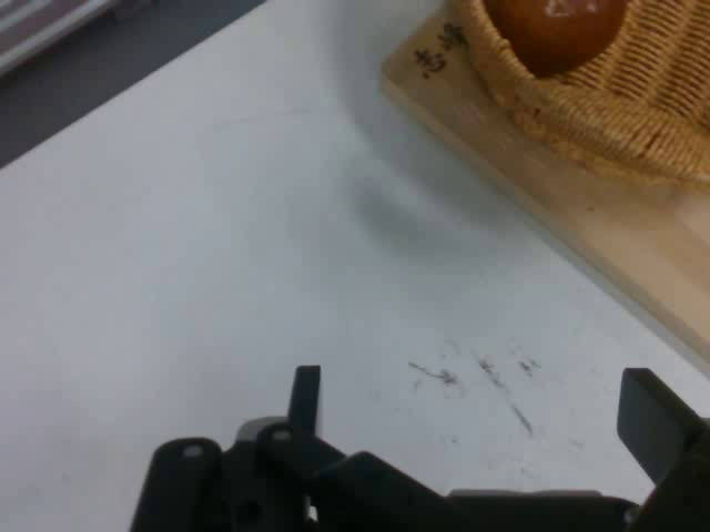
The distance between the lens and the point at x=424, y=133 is 39.2 centimetres.
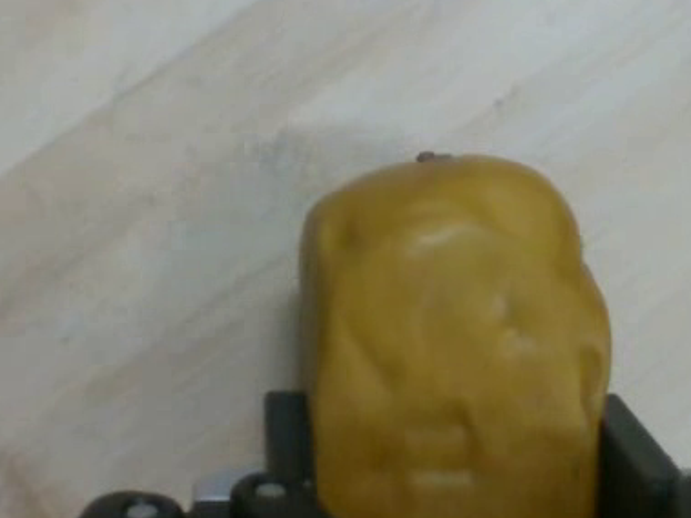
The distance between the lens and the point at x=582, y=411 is 15.9 centimetres.
